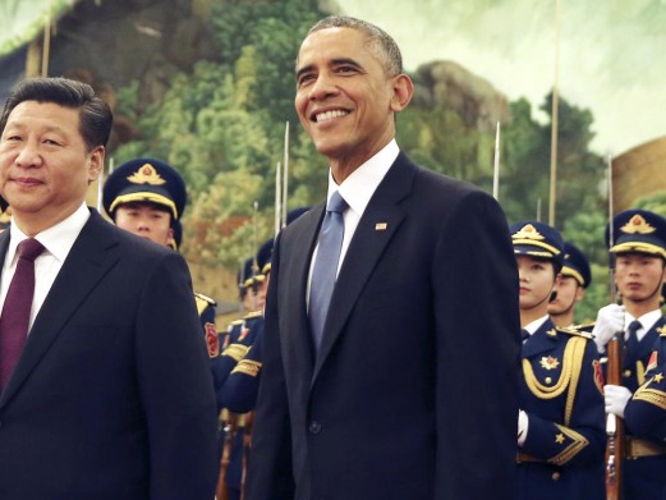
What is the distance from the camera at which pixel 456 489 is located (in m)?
2.69

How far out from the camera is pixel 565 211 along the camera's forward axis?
1297cm

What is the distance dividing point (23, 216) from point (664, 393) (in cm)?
296

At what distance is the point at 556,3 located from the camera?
13.7 metres

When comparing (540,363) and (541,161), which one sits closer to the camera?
(540,363)

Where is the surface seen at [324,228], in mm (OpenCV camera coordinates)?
(-18, -42, 3068)

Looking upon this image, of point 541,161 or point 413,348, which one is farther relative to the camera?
point 541,161

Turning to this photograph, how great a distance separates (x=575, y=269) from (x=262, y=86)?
756 cm

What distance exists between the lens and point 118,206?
6.25 meters

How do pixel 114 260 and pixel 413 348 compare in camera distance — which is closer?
pixel 413 348

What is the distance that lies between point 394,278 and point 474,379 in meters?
0.24

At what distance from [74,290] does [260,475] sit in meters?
0.59

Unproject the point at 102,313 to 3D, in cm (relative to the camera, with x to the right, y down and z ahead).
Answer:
(-48, 13, 328)

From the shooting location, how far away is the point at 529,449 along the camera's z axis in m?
5.62

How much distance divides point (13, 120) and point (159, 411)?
2.31ft

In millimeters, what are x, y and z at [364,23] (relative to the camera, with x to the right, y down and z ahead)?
(60, -429, 3011)

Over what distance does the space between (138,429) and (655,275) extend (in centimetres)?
383

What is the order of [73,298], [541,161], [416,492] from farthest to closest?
1. [541,161]
2. [73,298]
3. [416,492]

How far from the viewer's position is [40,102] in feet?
11.0

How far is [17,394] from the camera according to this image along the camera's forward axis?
3200 millimetres

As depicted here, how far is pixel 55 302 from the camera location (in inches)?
129

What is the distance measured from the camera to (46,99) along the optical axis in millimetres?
3377

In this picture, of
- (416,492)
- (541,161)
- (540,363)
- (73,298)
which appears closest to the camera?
(416,492)
